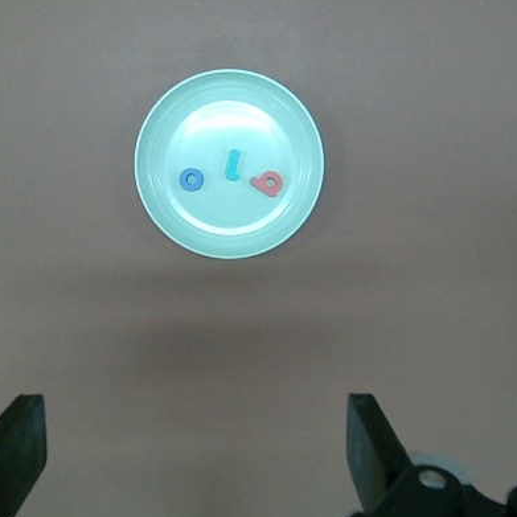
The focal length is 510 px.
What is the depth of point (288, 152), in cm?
55.4
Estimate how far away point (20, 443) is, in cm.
13.2
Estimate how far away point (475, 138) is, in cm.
56.0
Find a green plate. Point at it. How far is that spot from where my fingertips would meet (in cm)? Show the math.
Where the fingertips would meet: pixel (198, 405), depth ≈ 16.4 cm
Green plate: pixel (230, 147), depth ≈ 55.5 cm
Ahead = object depth − fingertip depth = 55.5 − 16.4 = 39.1 cm
Right of the fingertips ≈ 1.1 cm
Down from the fingertips ≈ -13.2 cm
Total distance = √(ahead² + right² + down²) = √(39.1² + 1.1² + (-13.2)²) = 41.3 cm
